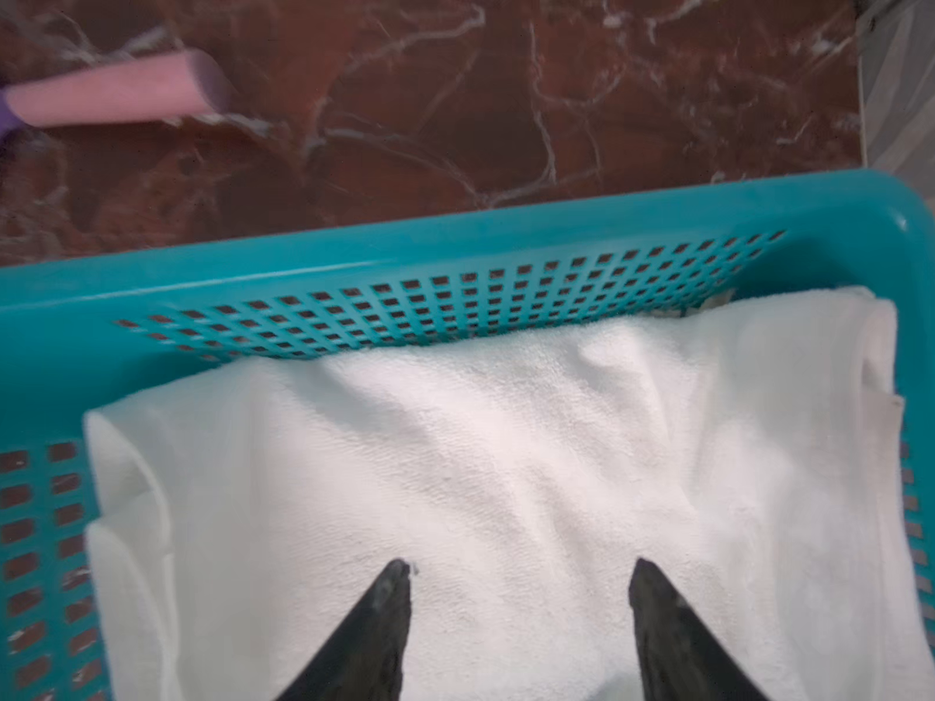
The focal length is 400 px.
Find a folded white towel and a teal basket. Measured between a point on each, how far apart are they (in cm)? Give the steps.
Folded white towel: pixel (515, 455), depth: about 19.3 cm
Teal basket: pixel (393, 254), depth: about 12.8 cm
Offset in the image plane: about 8.6 cm
Depth offset = 19.3 - 12.8 = 6.5 cm
Total distance = sqrt(offset in the image plane^2 + depth offset^2) = sqrt(8.6^2 + 6.5^2) = 10.8 cm
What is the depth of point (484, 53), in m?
0.24
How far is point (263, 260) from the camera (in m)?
0.12
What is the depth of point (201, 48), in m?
0.22
